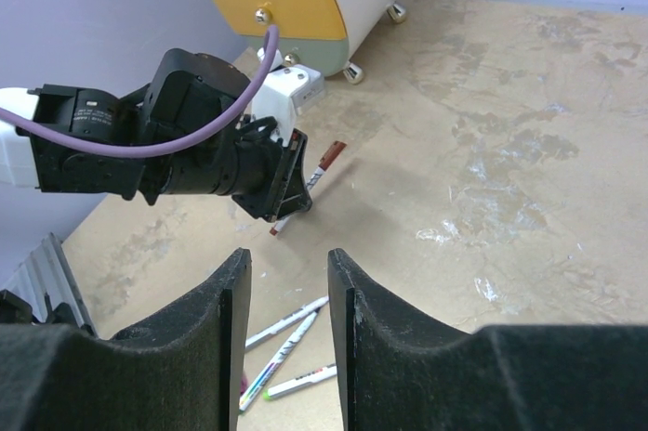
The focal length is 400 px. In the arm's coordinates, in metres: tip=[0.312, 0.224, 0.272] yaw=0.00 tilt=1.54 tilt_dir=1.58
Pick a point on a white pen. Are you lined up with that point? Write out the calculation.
White pen: pixel (316, 305)
Going straight down, the gripper lands at: (433, 397)
Gap right in the image ~ -0.100 m
Gap up in the image ~ 0.101 m
Image right, in the arm's axes = (cos(yaw), sin(yaw)) = (cos(0.00), sin(0.00)) = (1.000, 0.000)
Image up, in the arm's axes = (-sin(yaw), cos(yaw)) = (0.000, 1.000)
Move = gap right * image right + gap up * image up = -0.100 * (1.000, 0.000) + 0.101 * (0.000, 1.000) = (-0.100, 0.101) m
Goal = tip + move = (0.312, 0.224) + (-0.100, 0.101) = (0.212, 0.325) m
Distance to move = sqrt((-0.100)**2 + 0.101**2) = 0.142 m
Lined up (within 0.02 m)? 0.142 >= 0.02, so no
